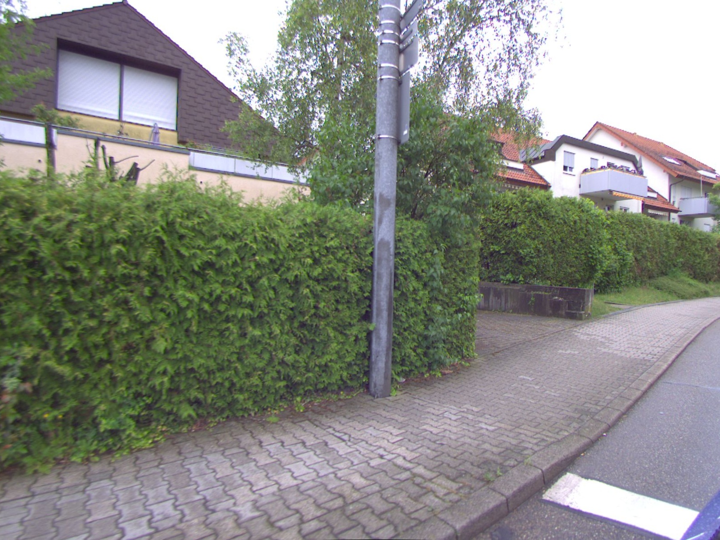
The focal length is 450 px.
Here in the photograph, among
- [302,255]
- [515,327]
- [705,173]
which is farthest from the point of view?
[705,173]

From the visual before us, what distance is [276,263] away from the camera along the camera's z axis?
13.7 feet

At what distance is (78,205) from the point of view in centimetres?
332

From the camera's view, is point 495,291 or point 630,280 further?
point 630,280

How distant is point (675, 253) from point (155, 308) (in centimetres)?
2501

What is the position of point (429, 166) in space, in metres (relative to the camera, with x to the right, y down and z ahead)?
(1.06, -1.50, 6.71)

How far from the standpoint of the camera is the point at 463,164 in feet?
19.7

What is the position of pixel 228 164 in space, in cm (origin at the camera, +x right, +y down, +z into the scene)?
(-409, -317, 1409)

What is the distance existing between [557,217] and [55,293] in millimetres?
12263

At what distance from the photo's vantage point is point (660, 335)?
351 inches

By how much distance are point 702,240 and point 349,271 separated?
25750 mm

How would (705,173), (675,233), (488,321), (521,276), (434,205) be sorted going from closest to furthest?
(434,205)
(488,321)
(521,276)
(675,233)
(705,173)

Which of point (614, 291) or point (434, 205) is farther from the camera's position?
point (614, 291)

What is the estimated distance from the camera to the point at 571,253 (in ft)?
43.3

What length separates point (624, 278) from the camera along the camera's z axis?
1750cm

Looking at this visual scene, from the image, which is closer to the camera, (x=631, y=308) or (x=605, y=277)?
(x=631, y=308)

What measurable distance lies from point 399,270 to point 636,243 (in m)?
17.4

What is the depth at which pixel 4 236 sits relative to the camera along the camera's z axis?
9.90ft

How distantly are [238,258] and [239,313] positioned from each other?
17.9 inches

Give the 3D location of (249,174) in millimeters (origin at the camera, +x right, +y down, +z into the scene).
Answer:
(-3435, -2854, 14061)

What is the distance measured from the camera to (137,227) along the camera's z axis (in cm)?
343

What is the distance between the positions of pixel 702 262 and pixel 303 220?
2626 cm

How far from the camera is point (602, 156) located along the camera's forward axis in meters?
29.1
